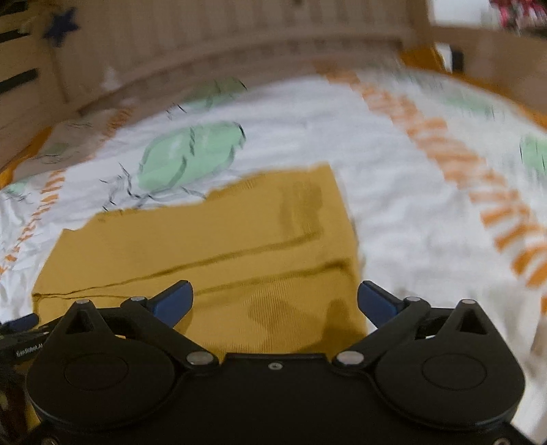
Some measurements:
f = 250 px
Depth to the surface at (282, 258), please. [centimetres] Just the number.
21.0

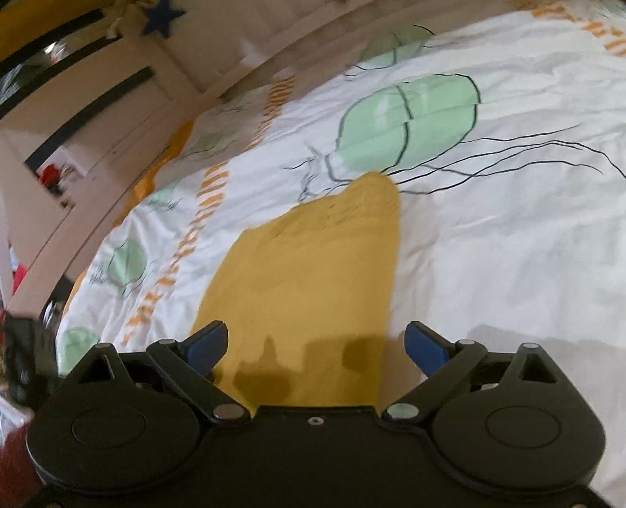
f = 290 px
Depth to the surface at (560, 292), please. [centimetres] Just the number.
12.2

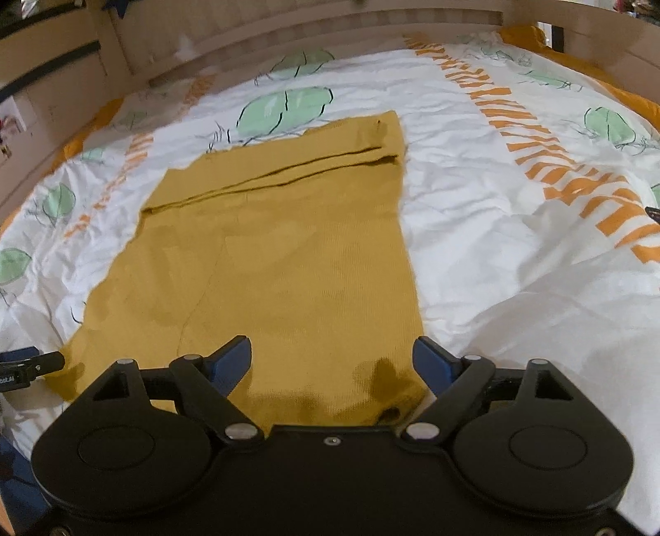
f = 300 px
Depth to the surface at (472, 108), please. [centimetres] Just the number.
43.5

